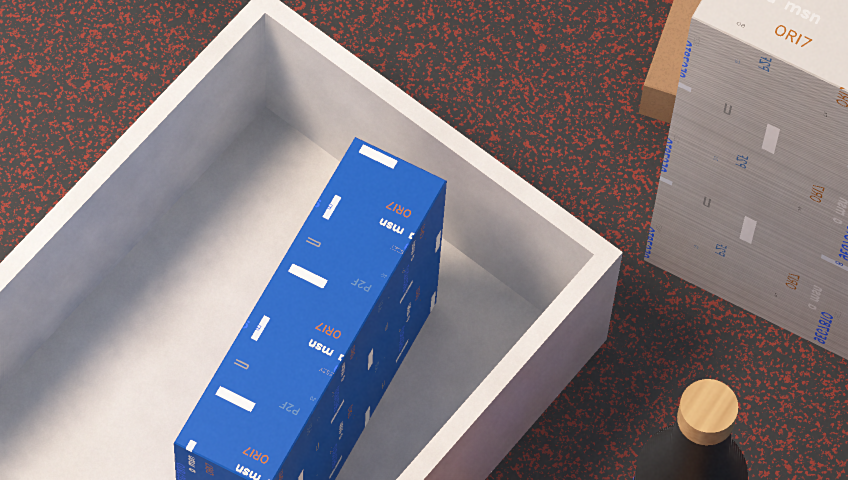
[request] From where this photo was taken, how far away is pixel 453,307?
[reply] 233 centimetres.
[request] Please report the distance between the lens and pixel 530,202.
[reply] I'd say 223 centimetres.
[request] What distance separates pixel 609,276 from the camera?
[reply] I'd say 223 centimetres.
